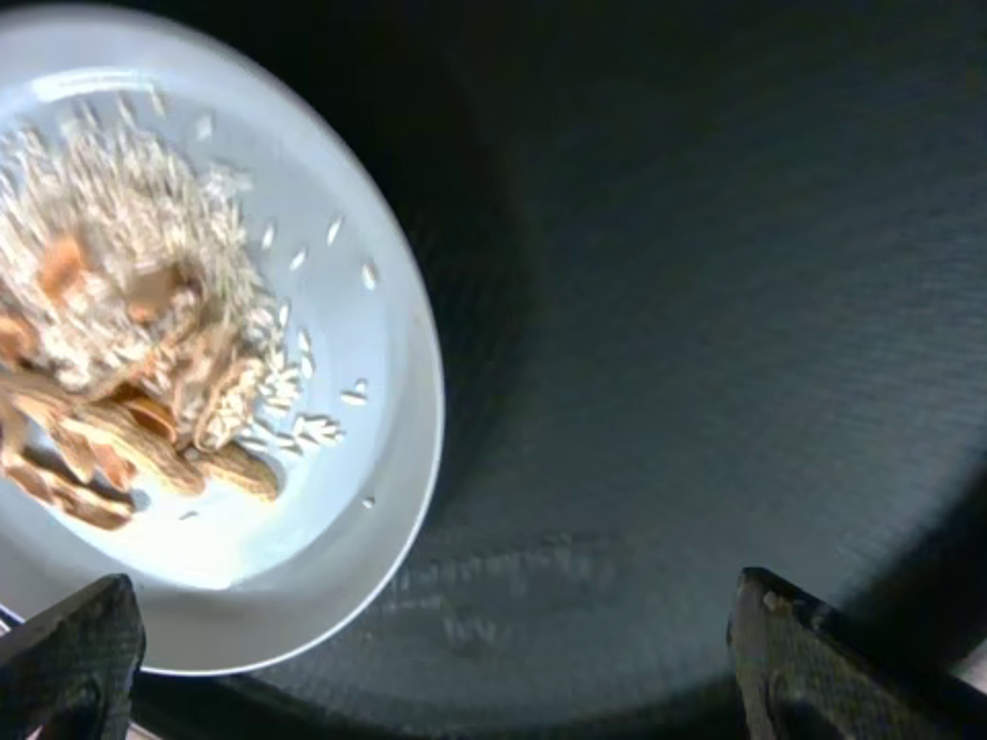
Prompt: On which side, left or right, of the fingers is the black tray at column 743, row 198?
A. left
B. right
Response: B. right

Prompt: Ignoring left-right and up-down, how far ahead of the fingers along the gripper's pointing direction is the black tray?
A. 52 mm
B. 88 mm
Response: B. 88 mm

